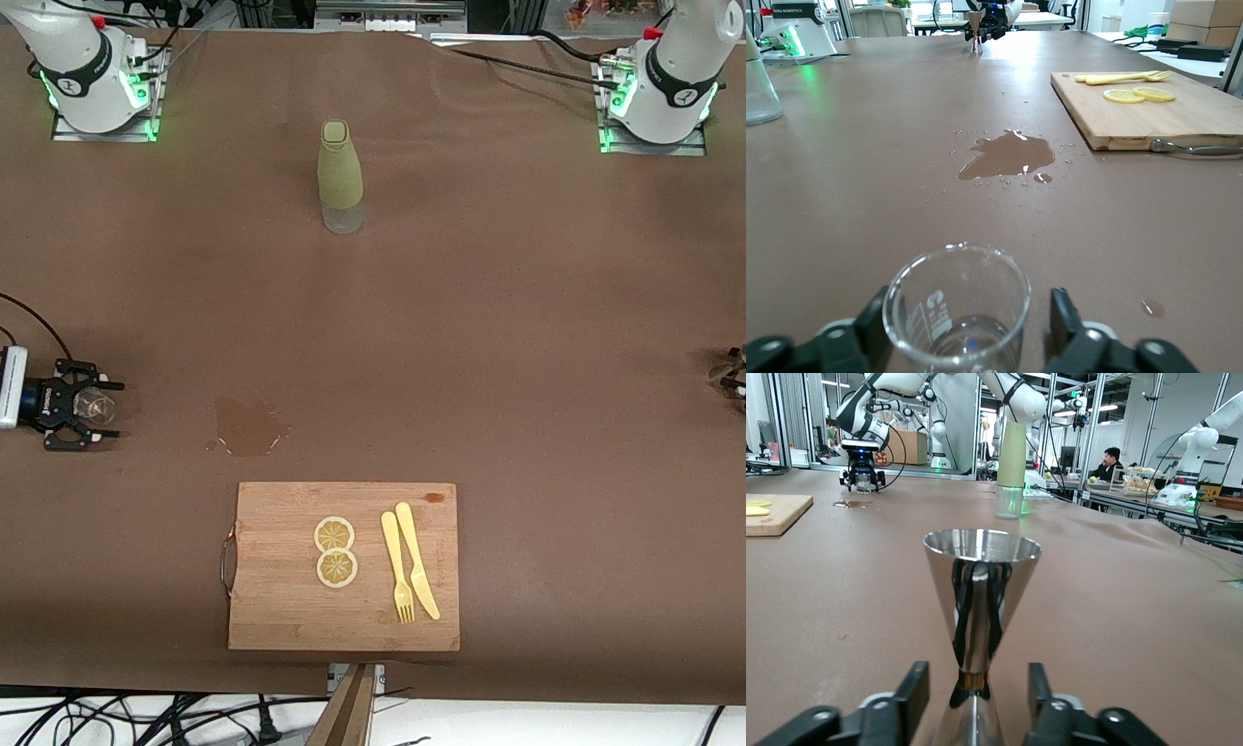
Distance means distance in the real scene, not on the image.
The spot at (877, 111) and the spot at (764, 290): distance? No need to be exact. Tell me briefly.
Around 35 cm, point to point.
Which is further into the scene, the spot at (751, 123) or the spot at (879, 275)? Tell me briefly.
Probably the spot at (751, 123).
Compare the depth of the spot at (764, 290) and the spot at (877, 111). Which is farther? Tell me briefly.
The spot at (877, 111).
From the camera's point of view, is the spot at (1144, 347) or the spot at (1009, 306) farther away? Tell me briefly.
The spot at (1009, 306), by depth.
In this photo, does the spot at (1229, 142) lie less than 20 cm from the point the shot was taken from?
No
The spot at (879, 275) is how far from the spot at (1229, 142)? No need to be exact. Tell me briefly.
roughly 36 cm
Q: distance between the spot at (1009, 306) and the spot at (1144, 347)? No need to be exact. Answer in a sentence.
I'd say 7 cm.
